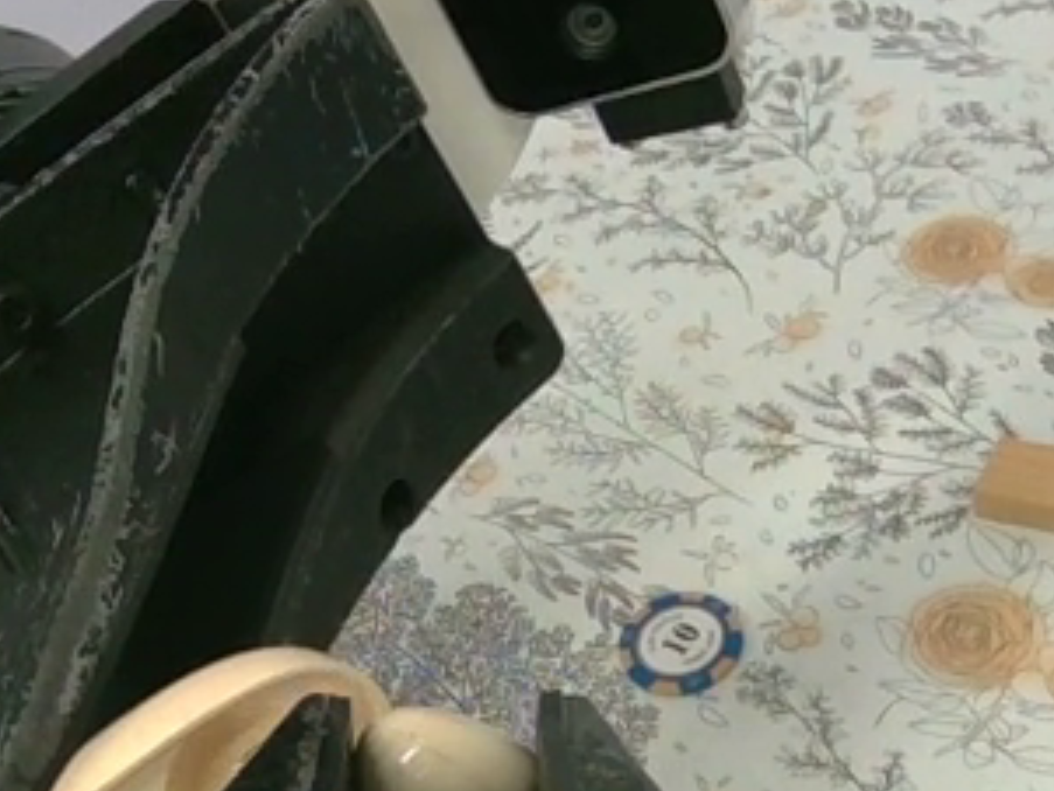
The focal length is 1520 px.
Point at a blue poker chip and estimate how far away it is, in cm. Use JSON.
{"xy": [691, 635], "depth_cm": 48.5}
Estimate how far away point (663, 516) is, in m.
0.53
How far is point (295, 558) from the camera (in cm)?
19.4
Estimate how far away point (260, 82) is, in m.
0.19
